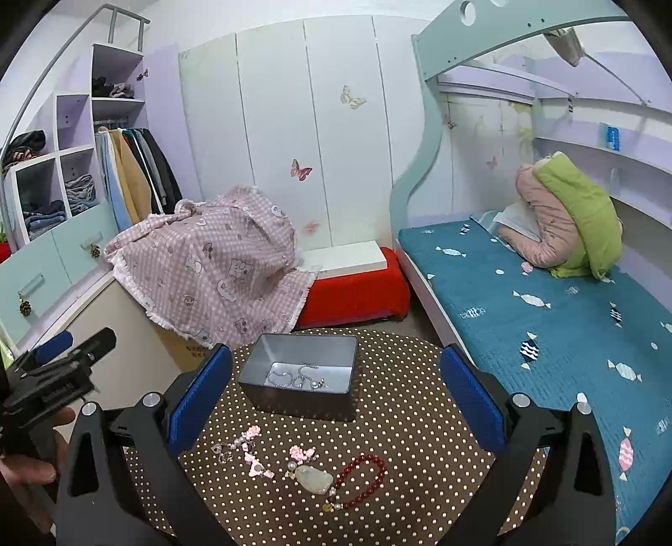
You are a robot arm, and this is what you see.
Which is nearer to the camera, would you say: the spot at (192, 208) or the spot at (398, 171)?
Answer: spot at (192, 208)
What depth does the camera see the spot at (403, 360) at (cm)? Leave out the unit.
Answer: 36.6
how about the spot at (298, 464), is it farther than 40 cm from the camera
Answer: Nope.
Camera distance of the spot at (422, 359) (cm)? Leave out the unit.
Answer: 36.0
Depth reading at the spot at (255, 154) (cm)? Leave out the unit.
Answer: 132.2
